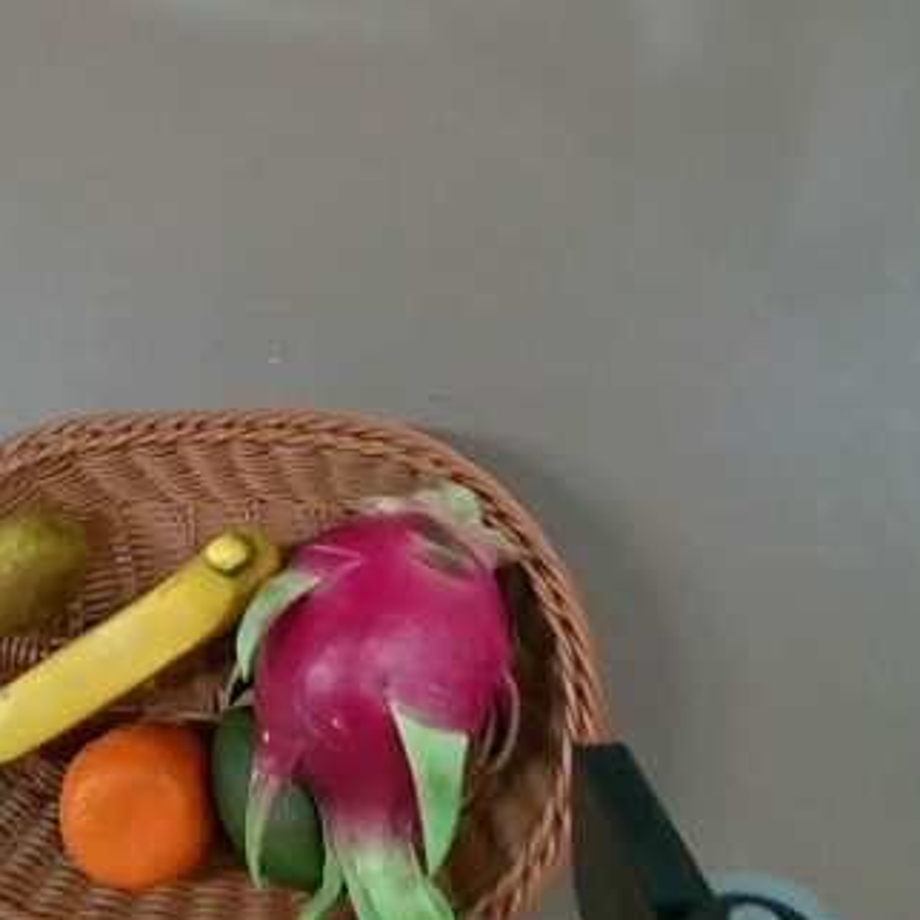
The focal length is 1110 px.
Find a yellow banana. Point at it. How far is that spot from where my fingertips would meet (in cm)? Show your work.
Where the fingertips would meet: at (248, 769), depth ≈ 16.4 cm
Yellow banana: at (210, 592), depth ≈ 50.1 cm
Ahead = object depth - fingertip depth = 50.1 - 16.4 = 33.7 cm
Right of the fingertips ≈ -4.0 cm
Down from the fingertips ≈ 4.2 cm
Straight-line distance = √(ahead² + right² + down²) = √(33.7² + (-4.0)² + 4.2²) = 34.2 cm
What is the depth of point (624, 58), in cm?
54.0
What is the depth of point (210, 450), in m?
0.512
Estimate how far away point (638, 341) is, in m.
0.523
